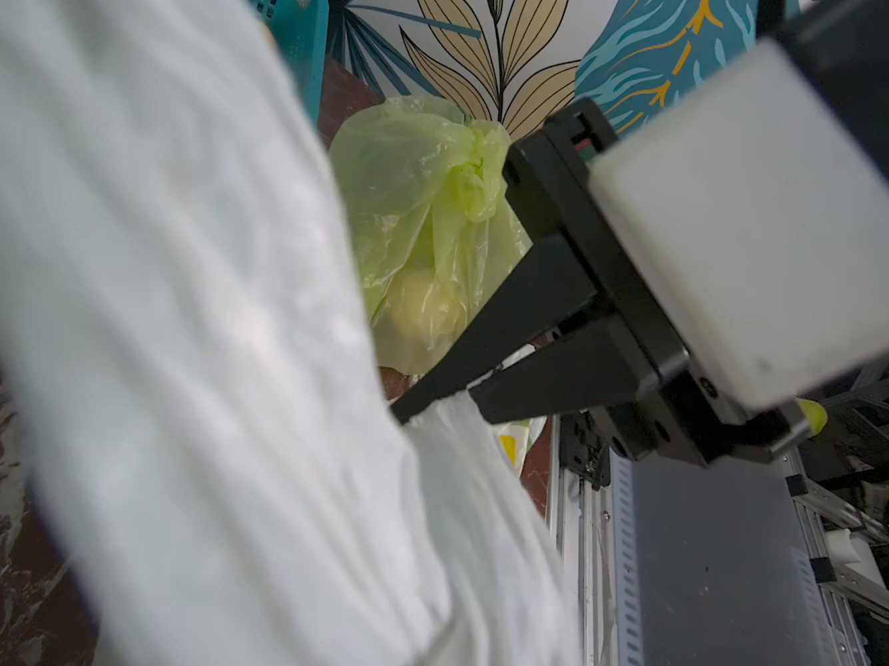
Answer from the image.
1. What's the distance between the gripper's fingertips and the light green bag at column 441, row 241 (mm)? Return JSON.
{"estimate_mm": 309}
